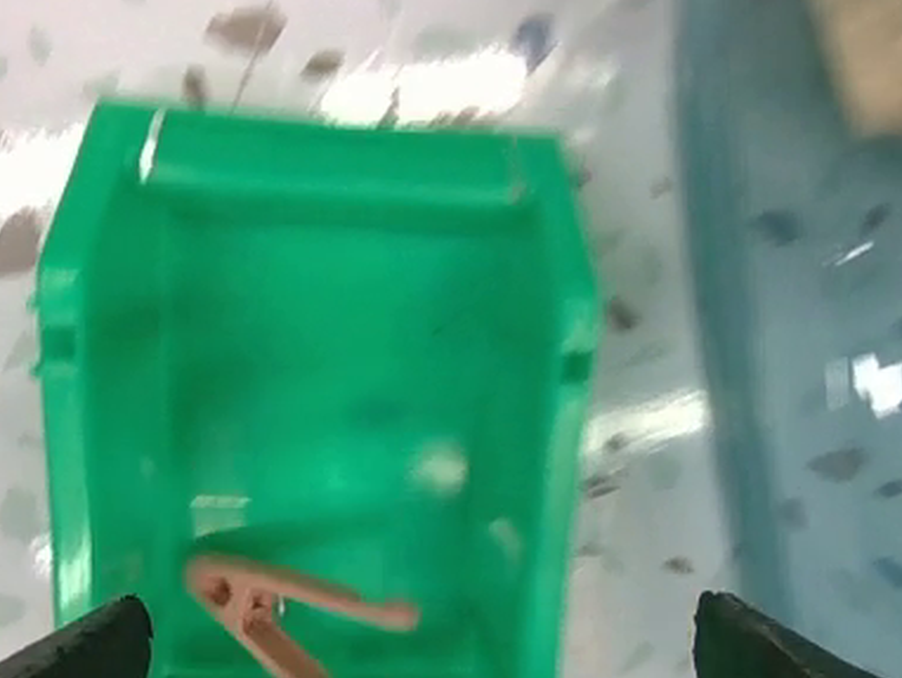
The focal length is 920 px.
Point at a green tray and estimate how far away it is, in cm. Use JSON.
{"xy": [322, 334], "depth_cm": 27.8}
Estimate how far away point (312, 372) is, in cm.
28.0
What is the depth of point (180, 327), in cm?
27.0
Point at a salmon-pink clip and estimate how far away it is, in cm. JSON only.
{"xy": [242, 591], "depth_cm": 27.3}
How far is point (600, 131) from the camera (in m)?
0.276
